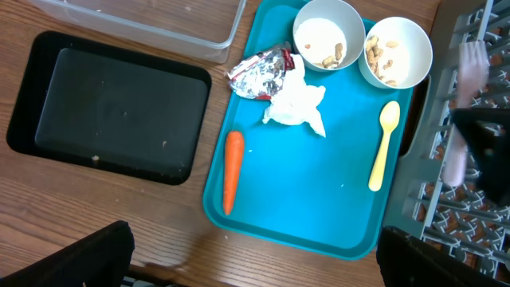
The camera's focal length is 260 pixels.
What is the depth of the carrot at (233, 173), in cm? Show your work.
True span ≈ 12.5 cm
Edge pixels: (232, 207), (235, 131)
Apparent span = √((235 - 232)² + (207 - 131)²) = 76 px
Depth = focal length · true span / apparent span = 260 · 12.5 / 76 = 42.8 cm
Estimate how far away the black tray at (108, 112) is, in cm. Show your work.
True span ≈ 27.2 cm
Edge pixels: (20, 88), (199, 131)
Apparent span = √((199 - 20)² + (131 - 88)²) = 184 px
Depth = focal length · true span / apparent span = 260 · 27.2 / 184 = 38.4 cm
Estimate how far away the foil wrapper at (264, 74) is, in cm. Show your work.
True span ≈ 10.4 cm
Edge pixels: (234, 91), (292, 60)
Apparent span = √((292 - 234)² + (91 - 60)²) = 66 px
Depth = focal length · true span / apparent span = 260 · 10.4 / 66 = 41.0 cm
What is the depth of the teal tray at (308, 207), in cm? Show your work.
True span ≈ 30.3 cm
Edge pixels: (221, 129), (393, 172)
Apparent span = √((393 - 221)² + (172 - 129)²) = 177 px
Depth = focal length · true span / apparent span = 260 · 30.3 / 177 = 44.5 cm
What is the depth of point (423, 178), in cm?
38.6
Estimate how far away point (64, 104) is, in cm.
41.3
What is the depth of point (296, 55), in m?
0.404
